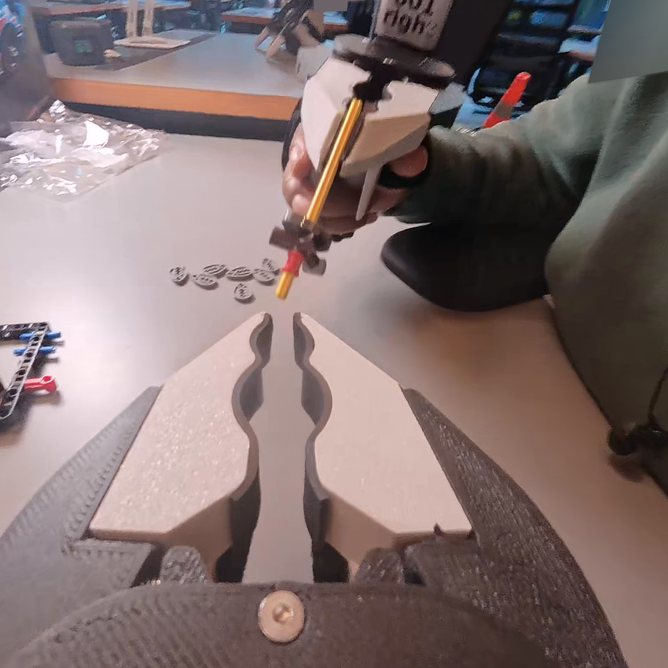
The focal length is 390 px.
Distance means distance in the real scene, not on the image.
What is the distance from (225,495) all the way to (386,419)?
3.9cm

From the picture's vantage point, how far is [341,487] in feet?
0.23

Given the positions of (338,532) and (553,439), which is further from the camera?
(553,439)

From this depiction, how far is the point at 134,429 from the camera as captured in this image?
0.08 meters

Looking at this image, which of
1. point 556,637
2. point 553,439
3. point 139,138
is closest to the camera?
point 556,637

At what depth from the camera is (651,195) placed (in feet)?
0.86

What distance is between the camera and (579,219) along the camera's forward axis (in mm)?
326

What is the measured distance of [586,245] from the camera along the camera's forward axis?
30.7 centimetres

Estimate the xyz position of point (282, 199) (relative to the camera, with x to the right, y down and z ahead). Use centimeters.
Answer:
(-7.0, -16.4, 48.1)

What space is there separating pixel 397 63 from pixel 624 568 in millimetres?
279

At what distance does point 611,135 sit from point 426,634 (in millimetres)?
372

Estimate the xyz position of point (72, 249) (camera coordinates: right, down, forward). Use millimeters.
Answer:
(-247, -78, 333)

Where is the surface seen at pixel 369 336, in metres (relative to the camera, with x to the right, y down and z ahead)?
(0.023, 0.003, 0.299)

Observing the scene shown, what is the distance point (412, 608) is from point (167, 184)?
0.53 meters

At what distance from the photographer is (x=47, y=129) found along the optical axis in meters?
0.49

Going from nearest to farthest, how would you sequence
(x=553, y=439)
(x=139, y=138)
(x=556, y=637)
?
(x=556, y=637)
(x=553, y=439)
(x=139, y=138)

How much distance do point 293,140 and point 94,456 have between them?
0.20 meters

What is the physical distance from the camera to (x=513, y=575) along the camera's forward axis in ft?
0.20

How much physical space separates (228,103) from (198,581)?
71.0 cm

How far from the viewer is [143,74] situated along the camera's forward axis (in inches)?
26.14

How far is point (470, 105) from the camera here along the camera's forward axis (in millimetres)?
3329

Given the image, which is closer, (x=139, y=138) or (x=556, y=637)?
(x=556, y=637)
